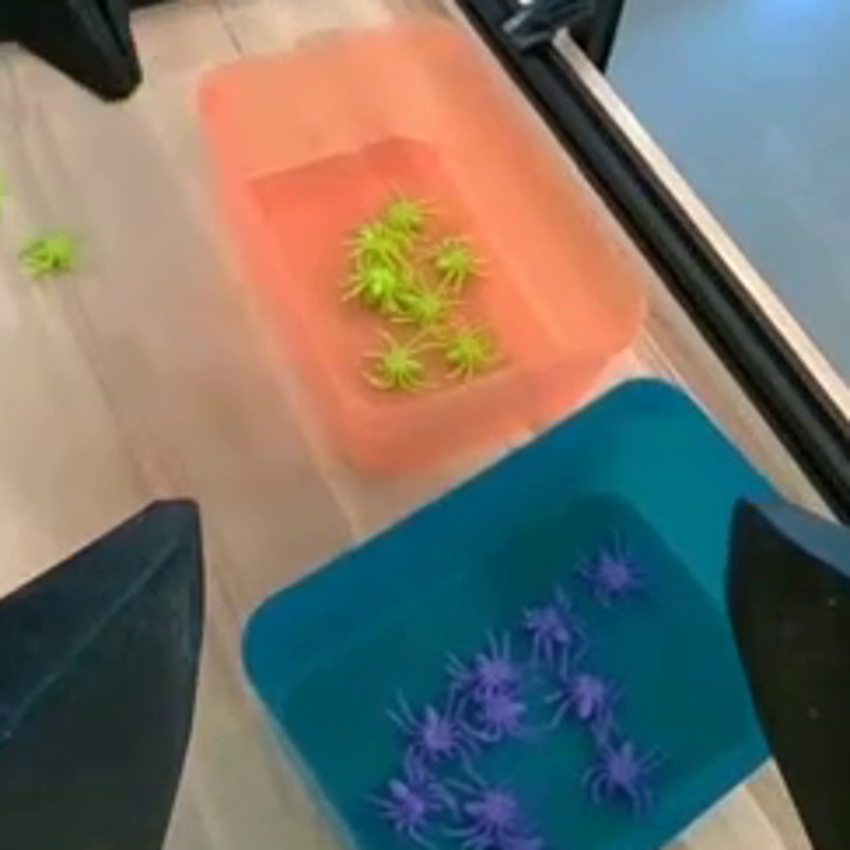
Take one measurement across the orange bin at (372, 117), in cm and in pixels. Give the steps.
Real span ≈ 14.3 cm
Opposite edges: (264, 306), (558, 159)
Span in the image = sqrt((558 - 264)^2 + (306 - 159)^2) = 329 px
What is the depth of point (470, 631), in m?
0.42
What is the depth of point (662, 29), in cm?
194.2
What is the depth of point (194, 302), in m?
0.50
